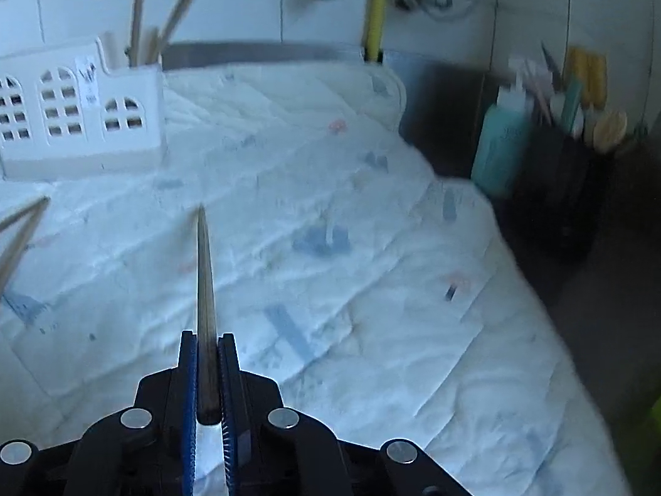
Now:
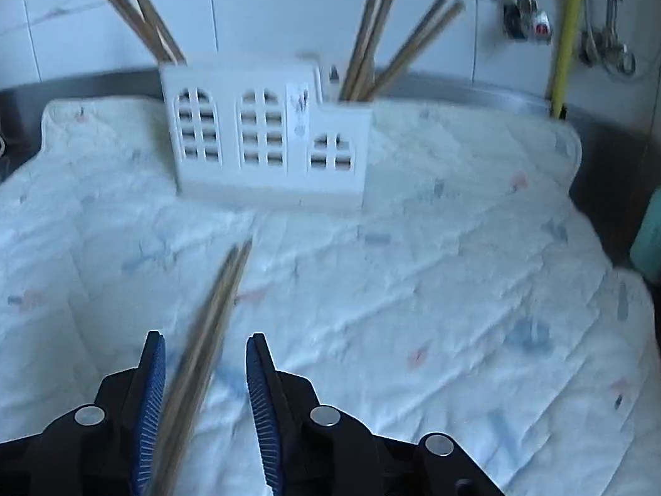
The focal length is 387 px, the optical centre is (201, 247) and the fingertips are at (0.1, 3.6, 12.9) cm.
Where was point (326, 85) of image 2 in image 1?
[119, 57]
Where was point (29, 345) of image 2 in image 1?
out of view
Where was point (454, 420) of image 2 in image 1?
[224, 317]
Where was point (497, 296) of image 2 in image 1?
[291, 214]
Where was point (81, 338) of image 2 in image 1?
out of view
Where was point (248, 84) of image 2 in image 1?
[44, 65]
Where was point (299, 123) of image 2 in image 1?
[90, 92]
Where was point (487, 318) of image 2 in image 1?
[276, 231]
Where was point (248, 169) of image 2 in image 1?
[54, 141]
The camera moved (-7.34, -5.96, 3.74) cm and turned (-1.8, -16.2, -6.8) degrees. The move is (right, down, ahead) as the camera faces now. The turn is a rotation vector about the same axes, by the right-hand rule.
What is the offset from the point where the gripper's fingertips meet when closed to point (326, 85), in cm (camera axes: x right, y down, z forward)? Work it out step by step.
Same point in image 1: (119, 57)
Lens distortion: too large to triangulate
Depth by eye ≈ 28.5 cm
Right of the camera ≈ 10.2 cm
Down from the camera ≈ -13.3 cm
Offset = (right, down, depth) - fingertips = (10.2, -13.3, 28.5) - (0.1, 3.6, 12.9) = (10.1, -16.9, 15.6) cm
Would the fingertips close on that exact spot? no
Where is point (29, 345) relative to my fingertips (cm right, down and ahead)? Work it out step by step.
Same point in image 1: out of view, so can't triangulate
Depth by eye ≈ 25.7 cm
Right of the camera ≈ -12.6 cm
Down from the camera ≈ 7.1 cm
Offset = (right, down, depth) - fingertips = (-12.6, 7.1, 25.7) - (0.1, 3.6, 12.9) = (-12.7, 3.5, 12.8) cm
Would the fingertips close on that exact spot? no
